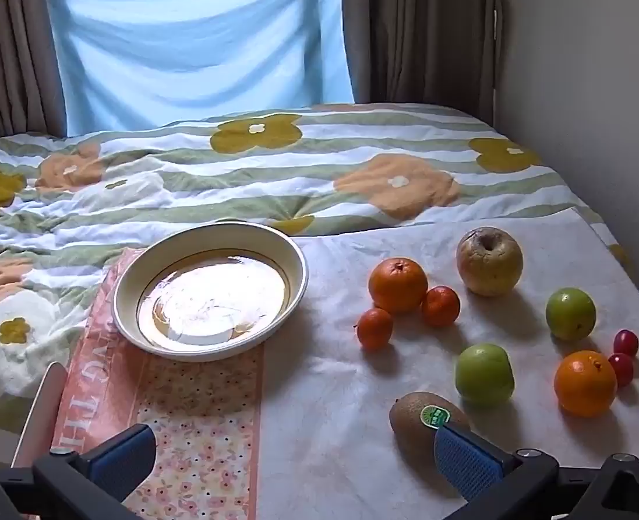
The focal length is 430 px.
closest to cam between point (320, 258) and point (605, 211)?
point (320, 258)

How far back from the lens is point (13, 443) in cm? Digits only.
55.7

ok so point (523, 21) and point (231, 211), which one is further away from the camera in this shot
point (523, 21)

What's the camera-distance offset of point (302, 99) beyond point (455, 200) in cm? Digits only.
72.0

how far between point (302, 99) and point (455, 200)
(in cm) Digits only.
95.8

